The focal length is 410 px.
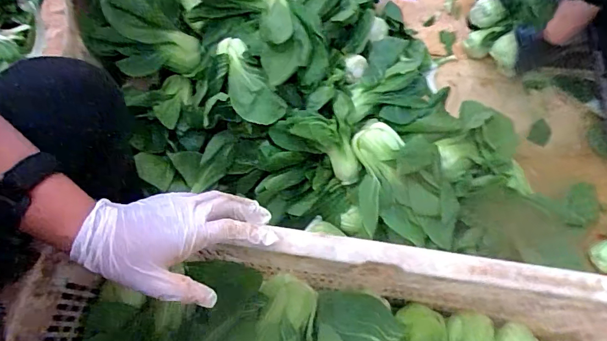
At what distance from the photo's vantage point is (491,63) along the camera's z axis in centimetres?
85.4

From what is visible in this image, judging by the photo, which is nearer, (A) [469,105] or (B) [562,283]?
(B) [562,283]

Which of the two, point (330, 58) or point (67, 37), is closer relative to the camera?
point (67, 37)

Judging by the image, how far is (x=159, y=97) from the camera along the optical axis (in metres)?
0.70

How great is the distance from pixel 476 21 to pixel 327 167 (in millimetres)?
471

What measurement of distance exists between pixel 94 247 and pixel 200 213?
8.9 cm

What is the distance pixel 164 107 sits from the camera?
699mm

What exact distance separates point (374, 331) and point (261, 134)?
35.1 cm

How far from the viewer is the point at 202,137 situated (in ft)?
2.24

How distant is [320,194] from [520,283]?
0.34 metres

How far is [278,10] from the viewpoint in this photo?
63.2cm

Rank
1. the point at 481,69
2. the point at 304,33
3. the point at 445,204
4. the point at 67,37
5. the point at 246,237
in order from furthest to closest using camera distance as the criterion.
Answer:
the point at 481,69 > the point at 304,33 > the point at 445,204 > the point at 67,37 > the point at 246,237

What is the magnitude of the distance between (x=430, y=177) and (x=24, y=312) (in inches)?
19.40

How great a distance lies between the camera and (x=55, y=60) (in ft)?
1.34

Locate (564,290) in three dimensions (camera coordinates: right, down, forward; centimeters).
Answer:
(23.7, 10.9, 37.5)

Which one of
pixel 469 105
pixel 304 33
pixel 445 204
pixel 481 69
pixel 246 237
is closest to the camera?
pixel 246 237

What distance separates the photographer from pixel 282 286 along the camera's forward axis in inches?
19.97

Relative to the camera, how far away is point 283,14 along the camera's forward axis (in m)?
0.63

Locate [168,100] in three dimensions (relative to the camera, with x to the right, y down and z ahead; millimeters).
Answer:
(-230, -119, 706)

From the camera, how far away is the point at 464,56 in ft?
2.89

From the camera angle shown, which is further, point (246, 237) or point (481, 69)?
point (481, 69)

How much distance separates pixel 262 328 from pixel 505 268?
261mm

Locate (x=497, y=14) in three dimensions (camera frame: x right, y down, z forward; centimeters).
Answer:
(38.2, -30.8, 81.8)
